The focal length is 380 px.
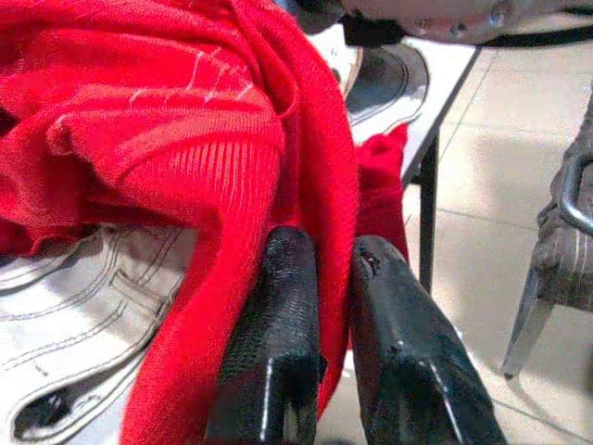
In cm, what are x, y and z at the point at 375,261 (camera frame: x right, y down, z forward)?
(1.5, 0.8, 7.6)

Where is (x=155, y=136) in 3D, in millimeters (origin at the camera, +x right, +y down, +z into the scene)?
(-31, -18, 81)

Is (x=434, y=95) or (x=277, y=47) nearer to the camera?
(x=277, y=47)

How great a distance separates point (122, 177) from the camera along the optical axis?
0.257 ft

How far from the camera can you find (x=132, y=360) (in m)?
0.186

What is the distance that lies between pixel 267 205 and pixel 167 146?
24 mm

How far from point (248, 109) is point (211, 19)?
0.035 meters

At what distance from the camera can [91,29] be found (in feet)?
0.357

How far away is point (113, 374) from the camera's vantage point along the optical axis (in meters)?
0.183

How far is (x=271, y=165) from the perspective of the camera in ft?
0.260

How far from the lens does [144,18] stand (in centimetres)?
10.5

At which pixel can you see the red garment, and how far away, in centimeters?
[177,121], 8.5 centimeters

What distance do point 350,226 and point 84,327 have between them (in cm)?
17.8

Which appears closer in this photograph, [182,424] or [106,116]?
[182,424]

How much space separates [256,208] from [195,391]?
0.034m

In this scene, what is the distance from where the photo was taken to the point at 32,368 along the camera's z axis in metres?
0.182

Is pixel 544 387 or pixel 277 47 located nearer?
pixel 277 47

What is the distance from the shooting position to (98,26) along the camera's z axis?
0.354ft
